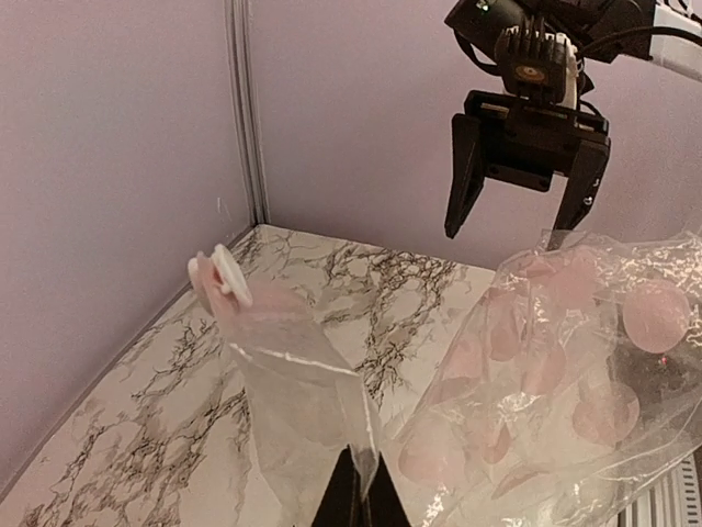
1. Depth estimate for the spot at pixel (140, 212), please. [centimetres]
50.9 centimetres from the camera.
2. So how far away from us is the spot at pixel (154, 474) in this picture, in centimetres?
The spot at pixel (154, 474) sits about 34.2 centimetres away.
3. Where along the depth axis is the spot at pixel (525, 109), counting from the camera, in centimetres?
Its depth is about 21.3 centimetres.
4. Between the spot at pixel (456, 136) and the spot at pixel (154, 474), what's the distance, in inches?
Looks like 18.1 inches.
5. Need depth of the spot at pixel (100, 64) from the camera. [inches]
I'd say 14.4 inches.
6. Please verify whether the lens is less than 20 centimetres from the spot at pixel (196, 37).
No.
